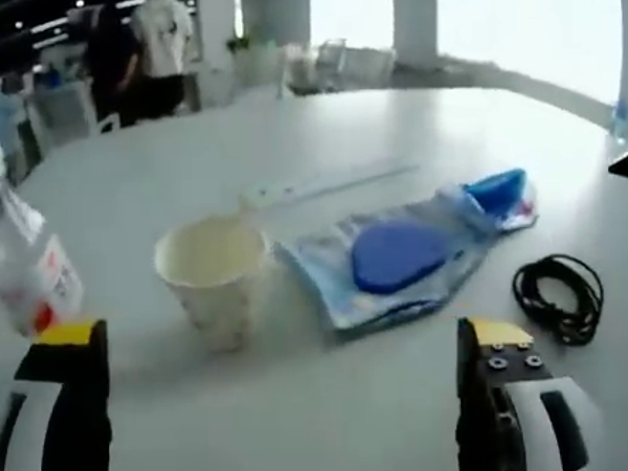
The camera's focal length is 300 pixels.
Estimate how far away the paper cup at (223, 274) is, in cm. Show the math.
True size ≈ 7.2 cm
Endpoints: (191, 225), (251, 316)
Size in the image = √((251 − 191)² + (316 − 225)²) = 109 px
Distance = focal length × true size ÷ size in the image = 300 × 7.2 ÷ 109 = 19.8 cm
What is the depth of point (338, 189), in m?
0.40
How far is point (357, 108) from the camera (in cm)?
81.9
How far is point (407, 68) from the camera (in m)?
2.20
